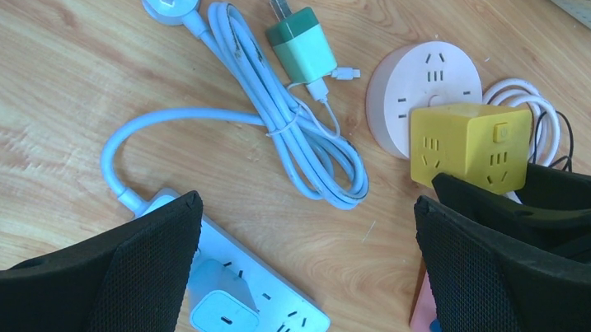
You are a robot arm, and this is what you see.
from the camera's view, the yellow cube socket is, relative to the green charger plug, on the right.
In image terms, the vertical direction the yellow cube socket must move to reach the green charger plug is up.
